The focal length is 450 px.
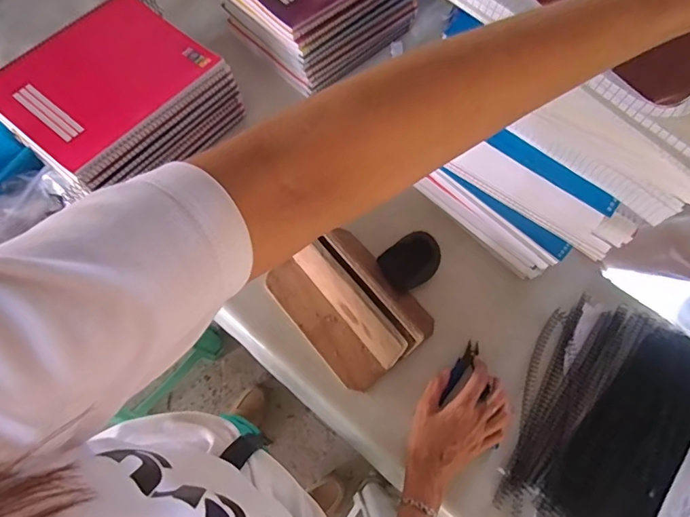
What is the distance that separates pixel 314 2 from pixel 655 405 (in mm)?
673

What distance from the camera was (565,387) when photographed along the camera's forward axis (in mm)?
553

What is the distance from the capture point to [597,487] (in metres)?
0.514

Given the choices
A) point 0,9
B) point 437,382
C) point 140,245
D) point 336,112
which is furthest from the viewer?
point 0,9

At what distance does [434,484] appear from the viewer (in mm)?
472

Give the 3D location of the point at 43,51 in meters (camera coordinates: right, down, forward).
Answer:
(-0.388, -0.267, 0.578)

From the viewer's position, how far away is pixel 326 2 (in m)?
0.620

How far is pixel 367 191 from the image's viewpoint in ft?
0.751

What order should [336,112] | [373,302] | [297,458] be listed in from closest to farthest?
[336,112], [373,302], [297,458]

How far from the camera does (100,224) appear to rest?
174mm

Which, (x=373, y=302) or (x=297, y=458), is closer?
(x=373, y=302)

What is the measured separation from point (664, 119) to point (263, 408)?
1174 millimetres

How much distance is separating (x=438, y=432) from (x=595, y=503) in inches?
7.90

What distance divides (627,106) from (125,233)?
315mm

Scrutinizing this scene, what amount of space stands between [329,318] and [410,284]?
0.116 m

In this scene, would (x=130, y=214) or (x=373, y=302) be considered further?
(x=373, y=302)

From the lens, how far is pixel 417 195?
0.614 metres

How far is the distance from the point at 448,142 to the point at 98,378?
0.186 meters

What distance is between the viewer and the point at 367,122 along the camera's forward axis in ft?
0.676

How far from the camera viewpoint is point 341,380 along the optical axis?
1.790ft

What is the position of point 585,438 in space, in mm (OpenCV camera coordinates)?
(288, 217, 539)

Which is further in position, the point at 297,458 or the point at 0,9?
the point at 297,458

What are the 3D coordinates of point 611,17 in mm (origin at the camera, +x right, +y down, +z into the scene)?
(116, -105, 196)
